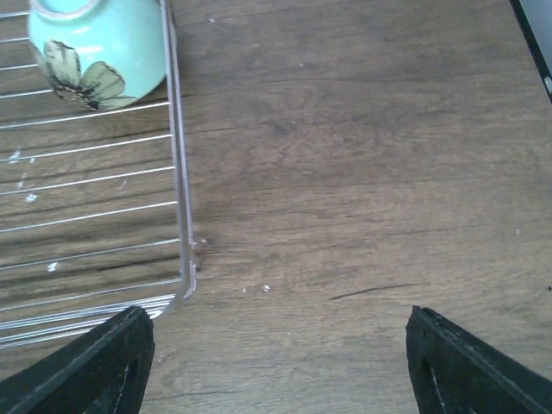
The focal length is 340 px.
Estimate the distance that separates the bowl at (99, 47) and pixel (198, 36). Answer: 115 mm.
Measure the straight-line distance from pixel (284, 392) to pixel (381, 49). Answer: 317 mm.
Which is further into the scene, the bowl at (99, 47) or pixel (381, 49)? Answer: Pixel (381, 49).
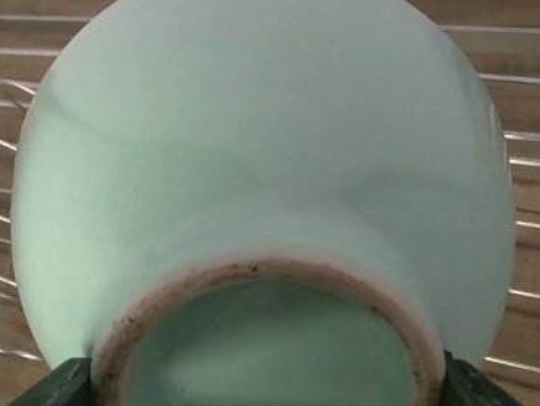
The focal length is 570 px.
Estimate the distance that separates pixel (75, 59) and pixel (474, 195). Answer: 76 mm.
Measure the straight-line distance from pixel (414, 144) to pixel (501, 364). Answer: 207 mm.
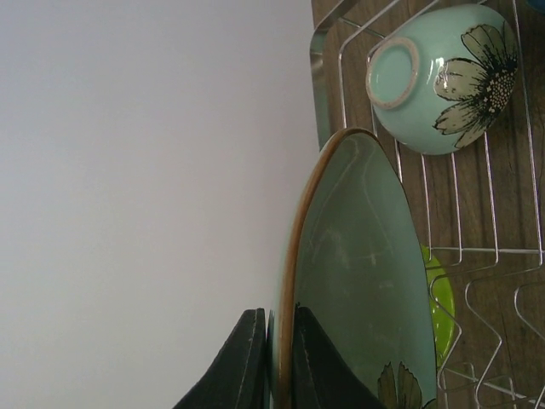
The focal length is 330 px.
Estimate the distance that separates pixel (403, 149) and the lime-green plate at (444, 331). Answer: 186 mm.
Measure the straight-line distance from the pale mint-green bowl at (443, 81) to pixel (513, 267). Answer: 160 mm.
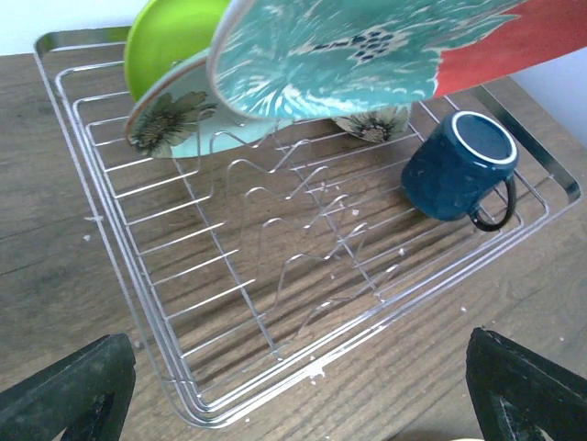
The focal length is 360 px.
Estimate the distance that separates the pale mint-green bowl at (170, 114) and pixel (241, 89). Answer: 121 mm.
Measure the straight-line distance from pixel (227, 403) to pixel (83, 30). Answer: 331 mm.
